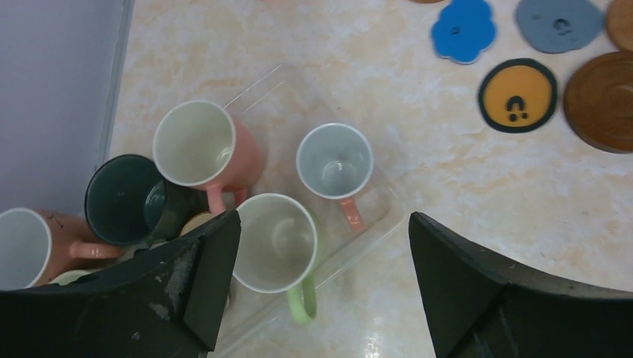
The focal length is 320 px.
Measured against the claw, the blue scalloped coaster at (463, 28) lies right.
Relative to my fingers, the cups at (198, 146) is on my left.
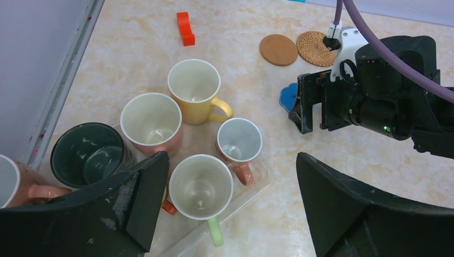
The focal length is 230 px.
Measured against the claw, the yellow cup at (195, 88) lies left.
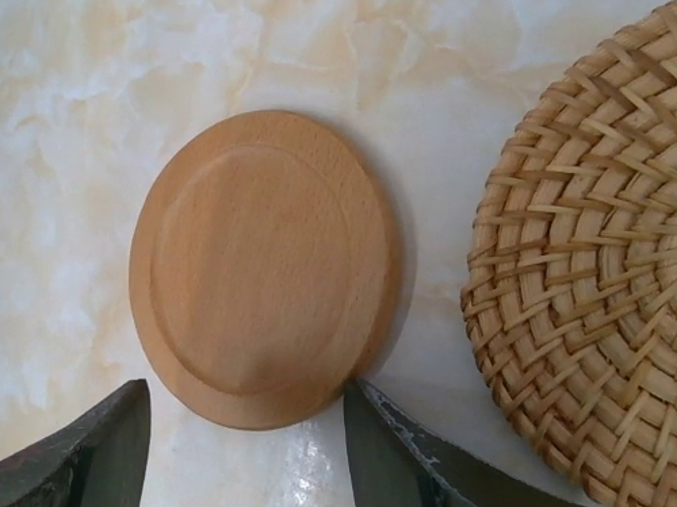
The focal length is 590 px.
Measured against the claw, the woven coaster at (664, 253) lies right.
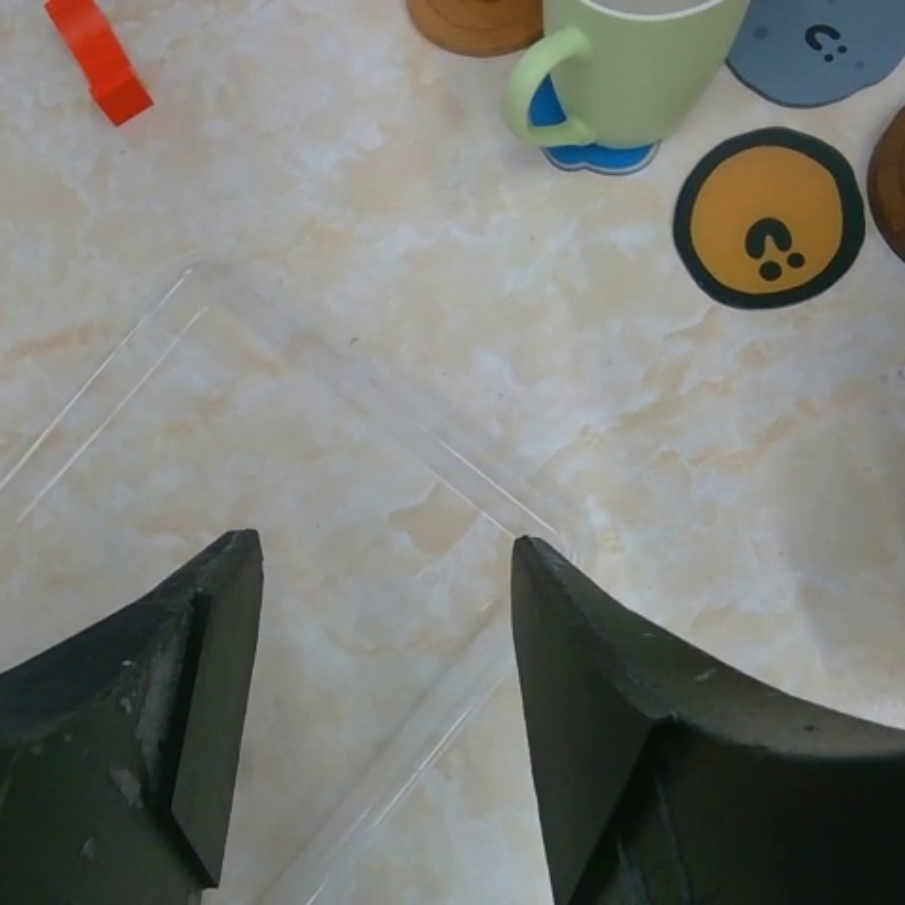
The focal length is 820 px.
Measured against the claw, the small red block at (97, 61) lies left.
